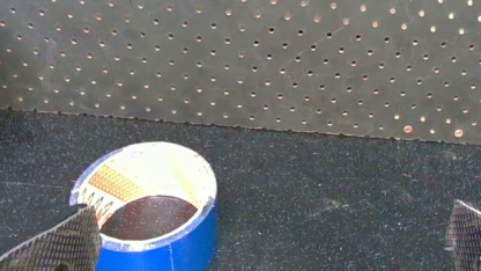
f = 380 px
<question>Tell me the sideways distance I'd have to cover to line up with the tape roll. Use centimetres.</question>
<answer>left: 7.0</answer>
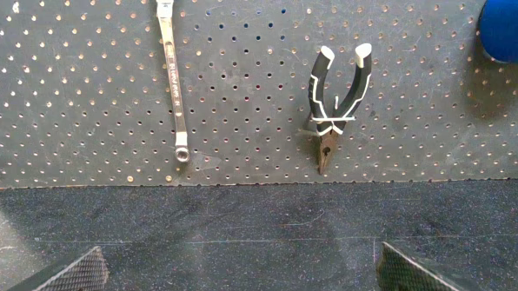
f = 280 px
<question>Tell me the sideways distance I'd have to cover to line up with the dark-handled pliers. Use centimetres.</question>
<answer>right: 9.1</answer>
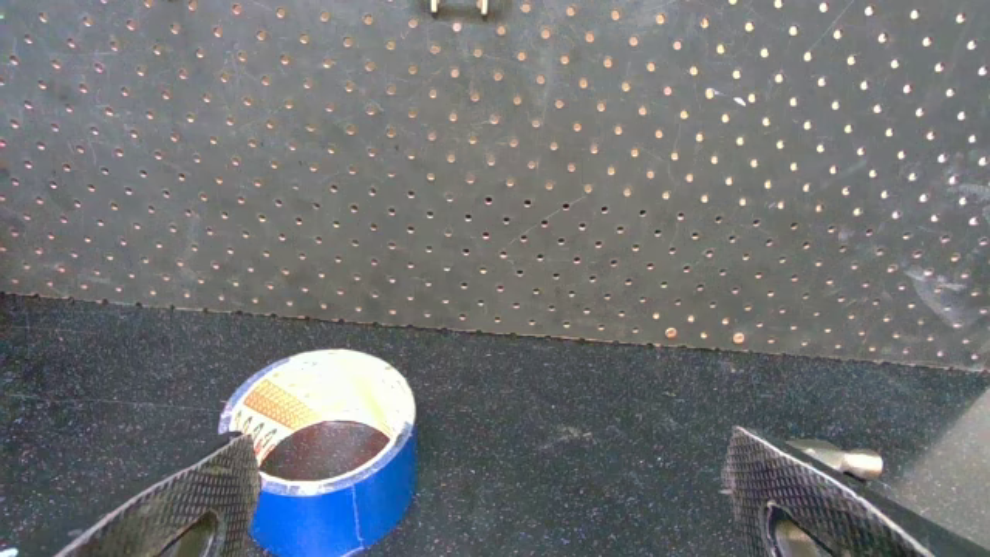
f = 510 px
<question>Tell me the sideways distance I'd have to cover to line up with the tape roll. Use centimetres.</question>
<answer>left: 7.3</answer>
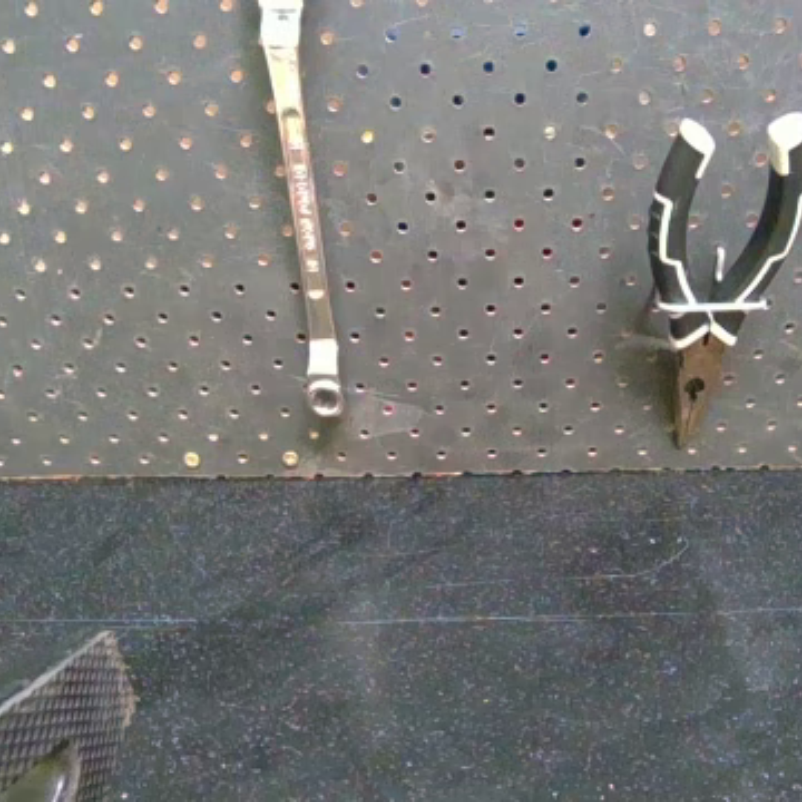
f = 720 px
<question>Tell me the sideways distance I'd have to cover to line up with the dark-handled pliers. Use centimetres.</question>
<answer>right: 9.2</answer>
